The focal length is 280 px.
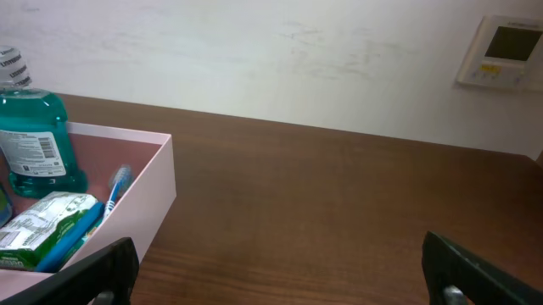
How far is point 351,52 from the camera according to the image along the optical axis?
54.7 centimetres

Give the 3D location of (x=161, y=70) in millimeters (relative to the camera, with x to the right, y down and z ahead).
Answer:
(-231, -175, 591)

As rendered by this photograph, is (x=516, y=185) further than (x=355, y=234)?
Yes

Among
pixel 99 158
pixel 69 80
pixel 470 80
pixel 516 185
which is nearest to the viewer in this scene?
pixel 99 158

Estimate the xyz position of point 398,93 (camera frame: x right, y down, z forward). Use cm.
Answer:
(27.4, -12.3, 58.0)

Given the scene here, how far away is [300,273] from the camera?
0.288 metres

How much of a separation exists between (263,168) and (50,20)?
0.535m

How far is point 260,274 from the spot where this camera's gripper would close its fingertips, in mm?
208

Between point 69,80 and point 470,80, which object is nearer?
point 470,80

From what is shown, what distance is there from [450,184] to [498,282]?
1.630 feet

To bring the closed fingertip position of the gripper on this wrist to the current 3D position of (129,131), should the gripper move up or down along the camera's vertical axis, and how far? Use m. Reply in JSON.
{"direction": "up", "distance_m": 0.058}

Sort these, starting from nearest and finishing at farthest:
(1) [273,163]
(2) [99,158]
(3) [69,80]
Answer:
(2) [99,158], (1) [273,163], (3) [69,80]

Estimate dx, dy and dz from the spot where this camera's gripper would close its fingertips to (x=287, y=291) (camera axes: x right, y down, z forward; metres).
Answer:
(0.018, 0.102, 0.173)

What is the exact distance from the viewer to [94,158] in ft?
1.130

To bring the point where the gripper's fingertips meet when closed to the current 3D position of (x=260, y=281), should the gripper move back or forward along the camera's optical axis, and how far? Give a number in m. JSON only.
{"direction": "forward", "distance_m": 0.180}

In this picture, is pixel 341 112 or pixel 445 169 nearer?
pixel 445 169

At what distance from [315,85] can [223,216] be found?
0.361m

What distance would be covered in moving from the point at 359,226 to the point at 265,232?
0.125m

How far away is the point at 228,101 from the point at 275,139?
0.149 metres

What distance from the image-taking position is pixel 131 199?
9.34 inches

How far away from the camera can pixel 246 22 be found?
535 millimetres

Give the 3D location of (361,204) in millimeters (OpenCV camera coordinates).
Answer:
(136, 78, 402)

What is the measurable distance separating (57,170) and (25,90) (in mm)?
93

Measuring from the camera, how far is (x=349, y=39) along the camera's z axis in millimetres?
537

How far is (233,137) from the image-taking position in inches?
21.25

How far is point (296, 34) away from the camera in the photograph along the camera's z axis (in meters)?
0.539

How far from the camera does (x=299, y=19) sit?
1.724ft
